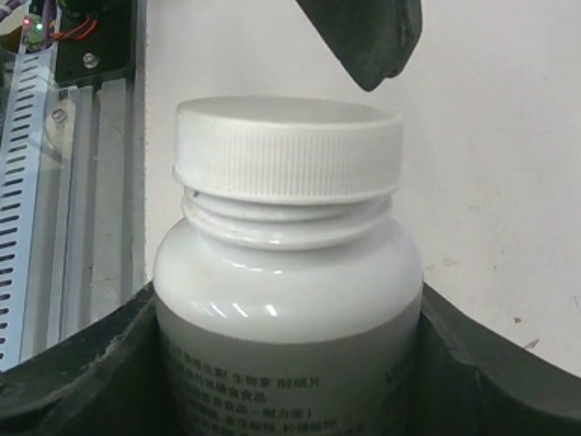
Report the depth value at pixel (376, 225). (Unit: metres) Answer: approx. 0.099 m
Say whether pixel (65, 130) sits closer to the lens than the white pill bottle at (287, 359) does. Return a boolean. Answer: false
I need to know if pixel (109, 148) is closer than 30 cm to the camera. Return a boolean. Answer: false
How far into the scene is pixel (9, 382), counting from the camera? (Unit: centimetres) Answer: approx. 7.9 cm
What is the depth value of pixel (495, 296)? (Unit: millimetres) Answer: approx. 356 mm
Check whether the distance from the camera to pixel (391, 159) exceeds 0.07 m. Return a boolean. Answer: true
